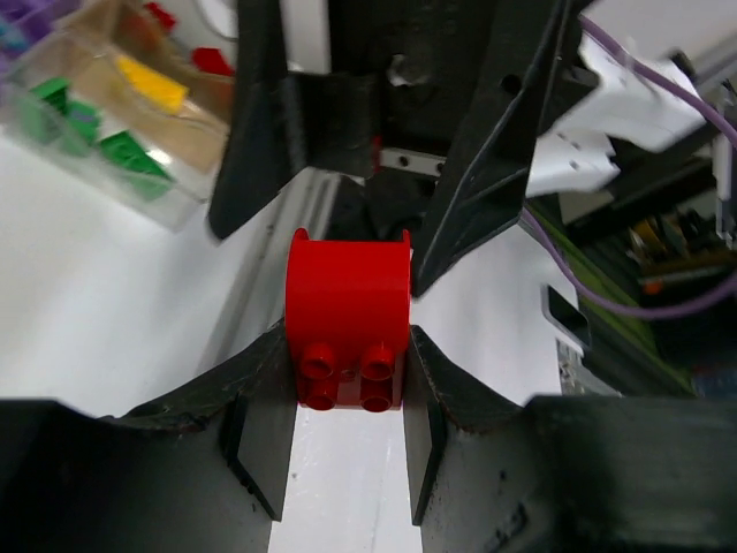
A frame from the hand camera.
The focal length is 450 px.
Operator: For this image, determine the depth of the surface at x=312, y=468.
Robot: 0.413m
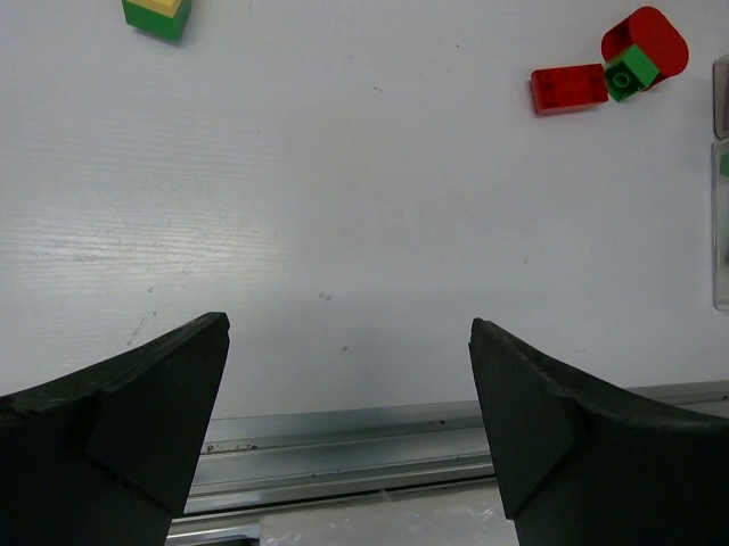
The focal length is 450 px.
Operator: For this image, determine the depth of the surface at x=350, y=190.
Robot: 0.329m
